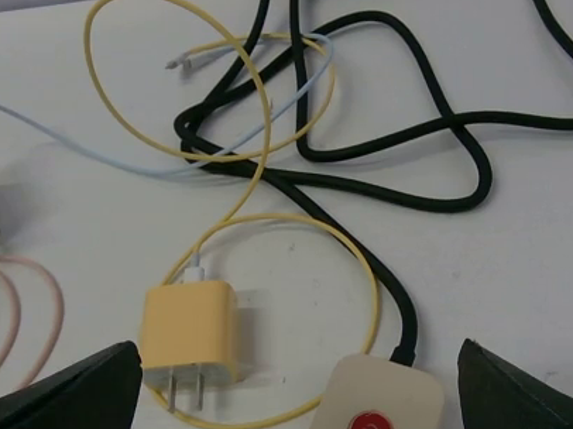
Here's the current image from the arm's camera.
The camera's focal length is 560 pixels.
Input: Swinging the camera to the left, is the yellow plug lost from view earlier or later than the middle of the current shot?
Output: later
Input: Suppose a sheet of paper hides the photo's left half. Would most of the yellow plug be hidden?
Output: yes
